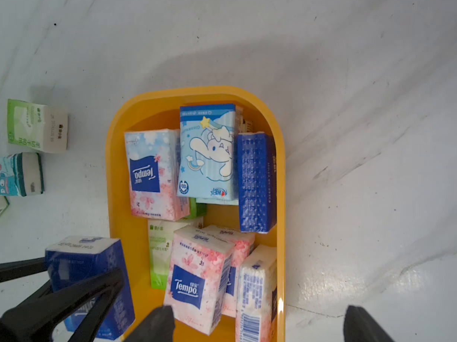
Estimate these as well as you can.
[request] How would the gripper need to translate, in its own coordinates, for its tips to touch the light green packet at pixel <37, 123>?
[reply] 10 inches left, 0 inches up and 9 inches forward
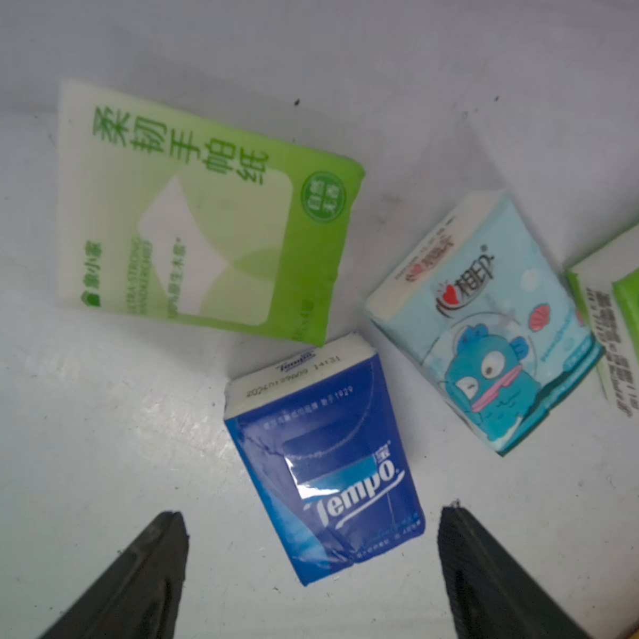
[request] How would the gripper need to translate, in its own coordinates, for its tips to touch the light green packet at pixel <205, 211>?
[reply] 1 inch left, 3 inches up and 1 inch forward
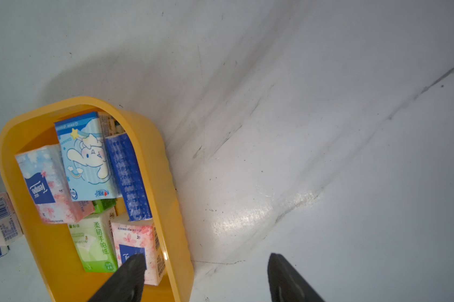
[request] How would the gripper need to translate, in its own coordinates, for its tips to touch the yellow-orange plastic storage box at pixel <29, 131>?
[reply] 7 inches left, 1 inch up and 4 inches forward
